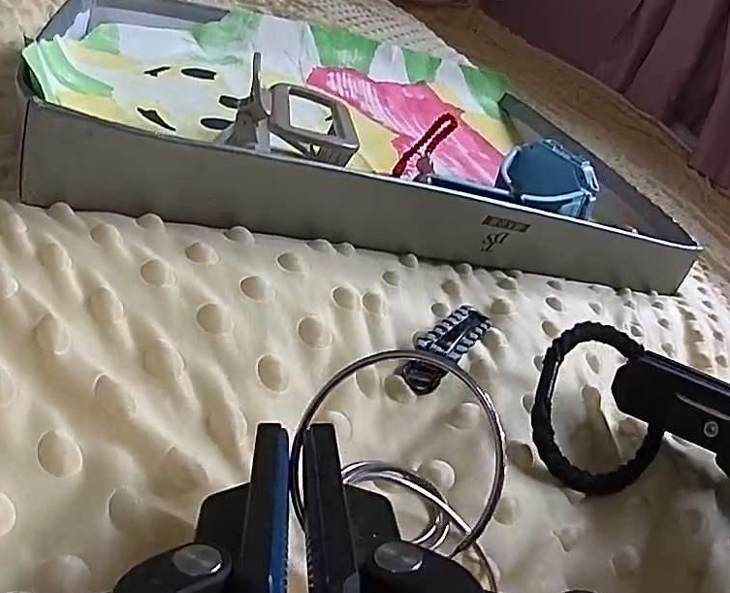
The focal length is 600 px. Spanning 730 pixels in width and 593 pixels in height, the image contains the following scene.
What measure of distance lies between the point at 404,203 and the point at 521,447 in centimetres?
9.6

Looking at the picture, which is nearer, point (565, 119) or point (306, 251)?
point (306, 251)

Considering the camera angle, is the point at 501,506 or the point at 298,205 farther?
the point at 298,205

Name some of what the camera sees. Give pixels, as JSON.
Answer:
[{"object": "large wire ring", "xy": [482, 410]}]

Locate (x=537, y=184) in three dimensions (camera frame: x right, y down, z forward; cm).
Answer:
(9.6, -6.0, 31.6)

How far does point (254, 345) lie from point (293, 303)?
0.02 m

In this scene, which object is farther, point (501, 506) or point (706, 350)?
point (706, 350)

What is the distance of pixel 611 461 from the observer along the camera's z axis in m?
0.17

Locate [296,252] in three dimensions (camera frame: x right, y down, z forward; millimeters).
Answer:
(-23, -15, 202)

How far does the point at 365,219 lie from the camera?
0.708 ft

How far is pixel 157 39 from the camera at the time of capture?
351 mm

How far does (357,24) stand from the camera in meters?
0.68

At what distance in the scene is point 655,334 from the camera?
256 millimetres

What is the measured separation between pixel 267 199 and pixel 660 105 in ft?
3.62

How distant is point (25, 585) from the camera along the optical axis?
89 millimetres

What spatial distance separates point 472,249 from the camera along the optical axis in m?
0.24

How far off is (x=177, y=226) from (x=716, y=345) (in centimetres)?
26.6

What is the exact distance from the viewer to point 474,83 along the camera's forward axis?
470mm
